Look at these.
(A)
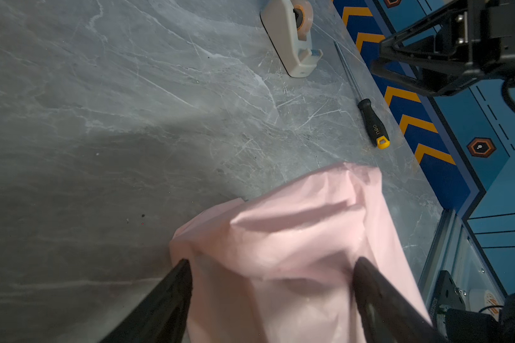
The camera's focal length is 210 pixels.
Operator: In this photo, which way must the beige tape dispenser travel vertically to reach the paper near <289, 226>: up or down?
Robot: down
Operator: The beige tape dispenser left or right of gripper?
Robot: right
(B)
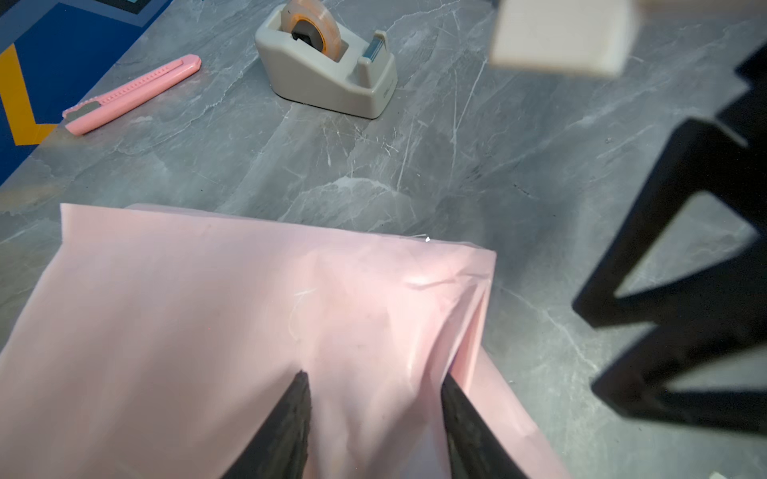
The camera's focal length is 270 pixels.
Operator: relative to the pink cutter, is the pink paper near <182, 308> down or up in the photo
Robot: down
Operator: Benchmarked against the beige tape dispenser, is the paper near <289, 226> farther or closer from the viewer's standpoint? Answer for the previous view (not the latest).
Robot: closer
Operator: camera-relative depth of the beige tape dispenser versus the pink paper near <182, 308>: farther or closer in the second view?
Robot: farther
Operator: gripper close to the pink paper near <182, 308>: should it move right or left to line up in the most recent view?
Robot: left
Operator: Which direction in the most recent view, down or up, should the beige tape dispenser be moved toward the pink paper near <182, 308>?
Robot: down
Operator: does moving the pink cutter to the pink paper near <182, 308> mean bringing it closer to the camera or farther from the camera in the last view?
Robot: closer
